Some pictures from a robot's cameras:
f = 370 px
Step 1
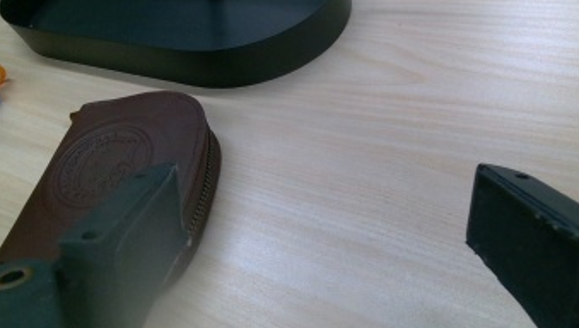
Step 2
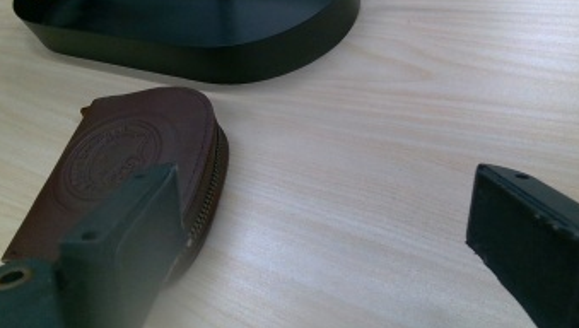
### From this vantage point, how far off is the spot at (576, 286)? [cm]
6.5 centimetres

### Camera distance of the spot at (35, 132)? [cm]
24.3 centimetres

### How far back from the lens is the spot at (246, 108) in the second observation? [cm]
21.8 centimetres

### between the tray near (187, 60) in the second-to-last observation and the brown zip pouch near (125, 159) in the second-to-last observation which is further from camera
the tray

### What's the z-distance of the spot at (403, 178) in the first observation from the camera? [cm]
17.2 centimetres

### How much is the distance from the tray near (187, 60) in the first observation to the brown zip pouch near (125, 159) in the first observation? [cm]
7.5 centimetres

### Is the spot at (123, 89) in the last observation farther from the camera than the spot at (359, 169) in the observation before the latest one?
yes

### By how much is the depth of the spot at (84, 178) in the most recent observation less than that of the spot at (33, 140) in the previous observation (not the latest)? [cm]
6.2 centimetres

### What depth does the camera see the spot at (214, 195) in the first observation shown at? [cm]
18.4 centimetres

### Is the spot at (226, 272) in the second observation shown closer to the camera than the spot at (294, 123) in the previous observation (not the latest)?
yes

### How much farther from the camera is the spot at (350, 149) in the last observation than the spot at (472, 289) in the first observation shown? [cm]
4.7 centimetres

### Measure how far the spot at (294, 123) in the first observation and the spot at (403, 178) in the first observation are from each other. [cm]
6.6 centimetres

